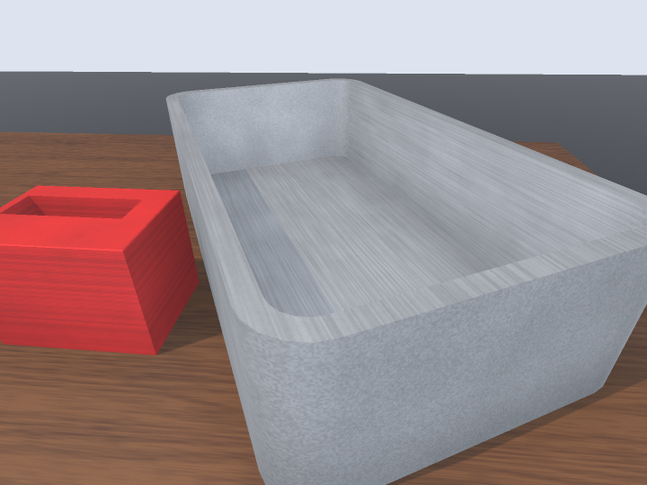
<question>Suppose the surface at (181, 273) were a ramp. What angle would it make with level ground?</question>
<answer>90 degrees.</answer>
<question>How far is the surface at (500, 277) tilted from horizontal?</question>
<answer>0 degrees.</answer>
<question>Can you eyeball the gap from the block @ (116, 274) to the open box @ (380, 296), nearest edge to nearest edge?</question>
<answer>0.6 centimetres.</answer>
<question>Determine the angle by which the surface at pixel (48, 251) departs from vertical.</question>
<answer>2 degrees.</answer>
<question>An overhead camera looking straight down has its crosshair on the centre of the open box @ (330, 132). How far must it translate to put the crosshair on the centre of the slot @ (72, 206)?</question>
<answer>14.2 centimetres.</answer>
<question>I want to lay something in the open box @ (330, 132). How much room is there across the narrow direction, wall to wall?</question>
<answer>15.2 centimetres.</answer>
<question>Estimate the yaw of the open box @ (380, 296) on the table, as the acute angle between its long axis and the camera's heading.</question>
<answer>21 degrees.</answer>
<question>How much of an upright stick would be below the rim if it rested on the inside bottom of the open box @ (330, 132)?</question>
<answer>7.3 centimetres.</answer>
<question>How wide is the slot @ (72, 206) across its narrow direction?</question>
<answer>2.1 centimetres.</answer>
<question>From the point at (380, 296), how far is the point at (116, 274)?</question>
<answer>13.2 centimetres.</answer>
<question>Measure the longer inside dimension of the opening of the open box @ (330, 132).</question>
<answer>29.2 centimetres.</answer>
